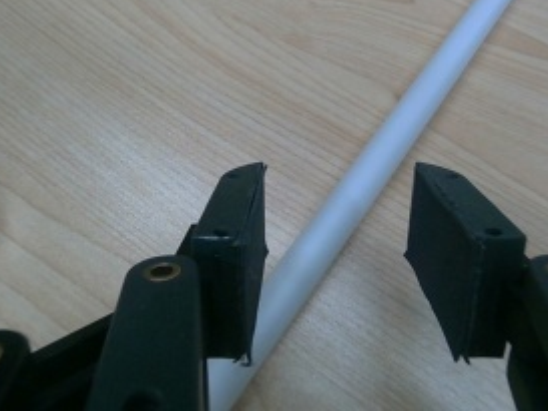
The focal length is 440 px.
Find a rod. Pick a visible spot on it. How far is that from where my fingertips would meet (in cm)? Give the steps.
Where the fingertips would meet: at (336, 195), depth ≈ 11.2 cm
Rod: at (420, 101), depth ≈ 14.9 cm
Ahead = object depth − fingertip depth = 14.9 − 11.2 = 3.7 cm
Right of the fingertips ≈ 3.2 cm
Down from the fingertips ≈ -3.0 cm
Straight-line distance = √(ahead² + right² + down²) = √(3.7² + 3.2² + (-3.0)²) = 5.7 cm
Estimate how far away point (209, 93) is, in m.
0.159
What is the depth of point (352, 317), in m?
0.121
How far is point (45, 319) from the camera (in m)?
0.121
